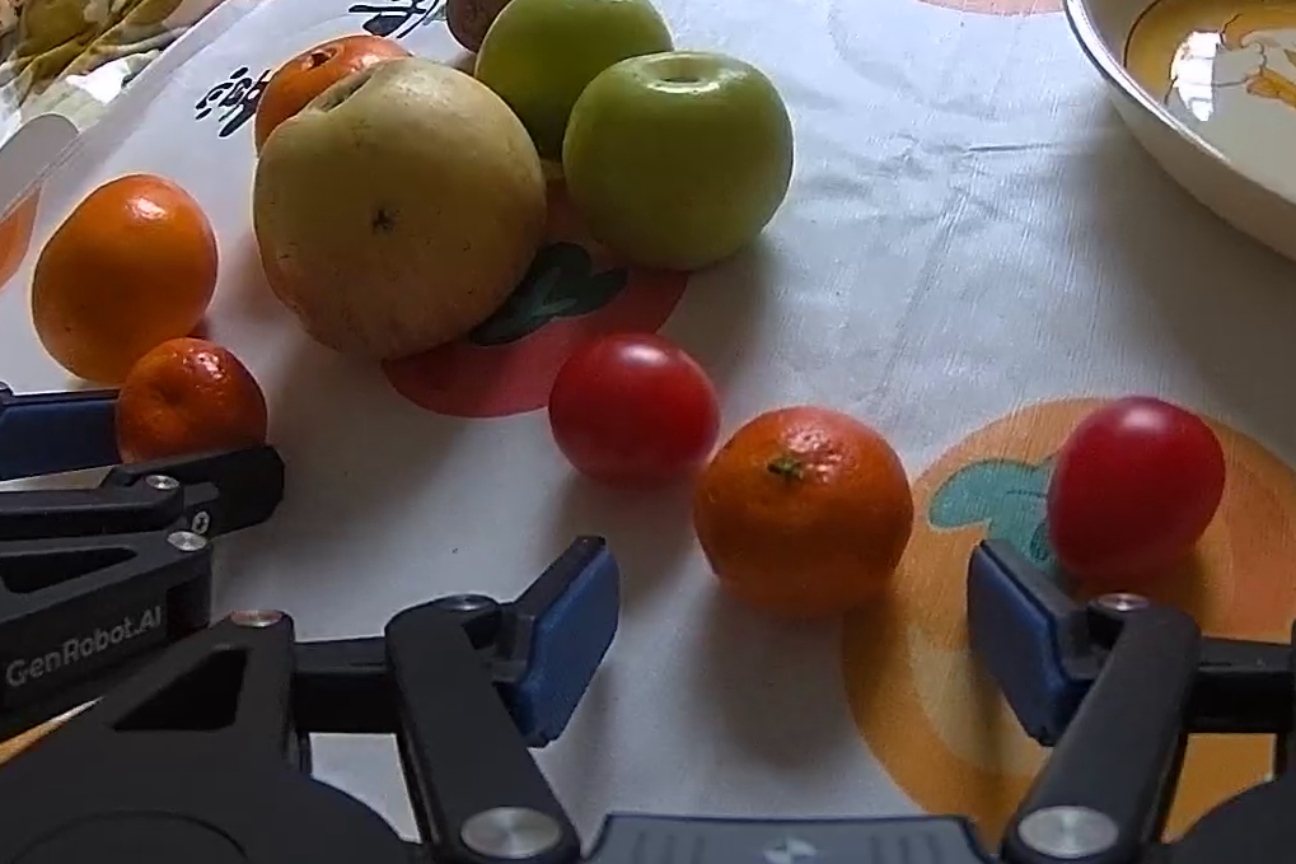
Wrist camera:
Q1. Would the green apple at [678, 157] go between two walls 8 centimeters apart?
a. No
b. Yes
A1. b. Yes

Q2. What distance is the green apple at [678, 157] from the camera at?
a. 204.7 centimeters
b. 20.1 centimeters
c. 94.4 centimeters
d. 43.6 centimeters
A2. b. 20.1 centimeters

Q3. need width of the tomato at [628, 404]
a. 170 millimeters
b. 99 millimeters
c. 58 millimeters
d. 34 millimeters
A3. d. 34 millimeters

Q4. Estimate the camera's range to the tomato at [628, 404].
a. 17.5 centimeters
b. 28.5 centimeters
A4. a. 17.5 centimeters

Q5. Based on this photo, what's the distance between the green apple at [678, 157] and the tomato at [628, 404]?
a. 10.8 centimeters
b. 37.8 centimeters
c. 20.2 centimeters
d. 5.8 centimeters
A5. d. 5.8 centimeters

